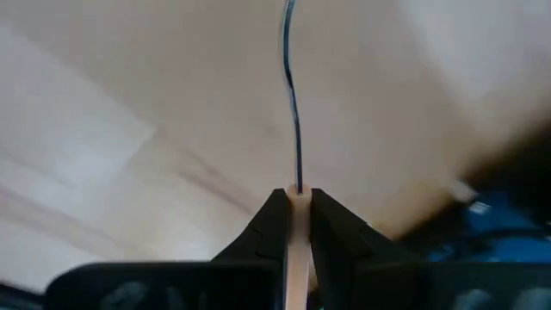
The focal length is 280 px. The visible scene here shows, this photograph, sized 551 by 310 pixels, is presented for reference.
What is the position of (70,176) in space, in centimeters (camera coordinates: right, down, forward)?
(-12.3, 1.3, 16.6)

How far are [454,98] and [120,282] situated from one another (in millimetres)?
199

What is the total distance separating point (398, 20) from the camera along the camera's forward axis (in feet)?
0.47

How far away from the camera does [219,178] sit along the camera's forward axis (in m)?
0.18

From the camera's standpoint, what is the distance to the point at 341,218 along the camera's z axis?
0.254ft

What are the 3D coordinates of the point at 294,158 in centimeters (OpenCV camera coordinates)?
(1.3, 0.2, 18.1)

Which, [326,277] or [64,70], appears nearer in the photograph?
[326,277]

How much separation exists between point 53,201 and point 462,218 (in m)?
0.29

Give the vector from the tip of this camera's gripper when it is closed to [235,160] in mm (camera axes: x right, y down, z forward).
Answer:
(-35, -15, 67)

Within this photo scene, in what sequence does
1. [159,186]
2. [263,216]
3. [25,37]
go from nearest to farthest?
1. [263,216]
2. [25,37]
3. [159,186]

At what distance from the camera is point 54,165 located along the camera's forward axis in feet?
0.53

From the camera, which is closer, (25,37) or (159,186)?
(25,37)

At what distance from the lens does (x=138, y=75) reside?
0.14 metres

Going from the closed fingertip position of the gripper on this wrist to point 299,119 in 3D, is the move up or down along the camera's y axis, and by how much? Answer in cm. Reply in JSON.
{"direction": "up", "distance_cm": 4.0}

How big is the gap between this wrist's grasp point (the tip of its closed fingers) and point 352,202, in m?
0.12

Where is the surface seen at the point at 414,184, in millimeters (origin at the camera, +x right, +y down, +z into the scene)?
(107, 22, 210)

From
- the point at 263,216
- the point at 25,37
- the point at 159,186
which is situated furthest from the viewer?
the point at 159,186

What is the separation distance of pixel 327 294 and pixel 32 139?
0.561 ft

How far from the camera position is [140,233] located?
19.9 centimetres

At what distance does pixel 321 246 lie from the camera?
0.282 ft

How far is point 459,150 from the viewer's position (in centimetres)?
19.7

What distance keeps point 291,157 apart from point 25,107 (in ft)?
0.48

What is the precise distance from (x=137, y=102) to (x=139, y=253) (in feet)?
0.41

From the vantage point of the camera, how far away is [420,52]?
6.04 inches

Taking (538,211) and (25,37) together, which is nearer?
(25,37)

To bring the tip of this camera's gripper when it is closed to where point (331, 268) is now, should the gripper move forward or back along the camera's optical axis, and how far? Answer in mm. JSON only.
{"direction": "back", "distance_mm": 31}

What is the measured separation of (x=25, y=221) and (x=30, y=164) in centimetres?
4.9
